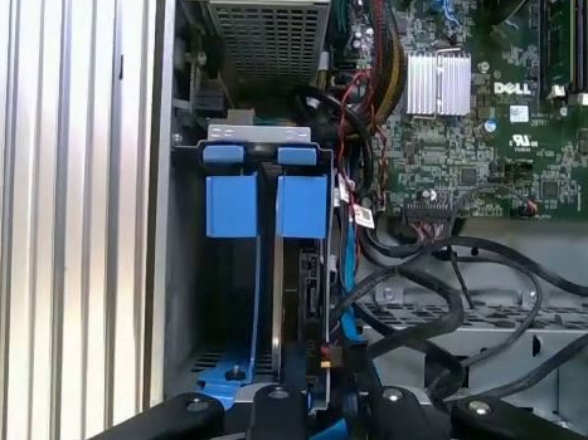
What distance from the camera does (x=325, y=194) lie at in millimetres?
210

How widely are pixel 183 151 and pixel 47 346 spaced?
0.759 ft

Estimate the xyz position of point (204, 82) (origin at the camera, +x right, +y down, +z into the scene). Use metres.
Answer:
(-0.042, -0.065, 0.234)

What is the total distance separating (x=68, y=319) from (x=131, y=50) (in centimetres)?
20.4

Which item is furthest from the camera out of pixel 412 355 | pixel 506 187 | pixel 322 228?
pixel 506 187

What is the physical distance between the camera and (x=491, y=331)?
0.888 feet

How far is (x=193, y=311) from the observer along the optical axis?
0.905 feet

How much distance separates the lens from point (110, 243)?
0.36 m

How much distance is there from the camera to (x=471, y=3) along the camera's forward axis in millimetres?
352

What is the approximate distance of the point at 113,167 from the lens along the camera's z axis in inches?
14.34

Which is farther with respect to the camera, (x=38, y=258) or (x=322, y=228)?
(x=38, y=258)

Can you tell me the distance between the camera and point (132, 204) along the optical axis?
1.194 feet

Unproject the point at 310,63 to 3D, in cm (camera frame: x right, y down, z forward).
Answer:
(0.9, -8.8, 27.8)

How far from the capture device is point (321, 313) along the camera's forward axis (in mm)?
214

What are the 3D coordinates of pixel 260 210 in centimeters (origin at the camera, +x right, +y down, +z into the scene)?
(-1.5, -0.4, 21.6)

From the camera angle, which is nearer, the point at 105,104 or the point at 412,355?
the point at 412,355

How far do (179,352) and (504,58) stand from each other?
29.4 cm

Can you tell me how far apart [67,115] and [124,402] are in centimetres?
21.5

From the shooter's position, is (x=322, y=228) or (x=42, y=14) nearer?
(x=322, y=228)

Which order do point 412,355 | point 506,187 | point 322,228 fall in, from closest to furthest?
point 322,228, point 412,355, point 506,187

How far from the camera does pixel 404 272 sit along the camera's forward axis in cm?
34.7

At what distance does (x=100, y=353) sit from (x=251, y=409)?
0.939 ft

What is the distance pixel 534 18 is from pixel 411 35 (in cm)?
8.9
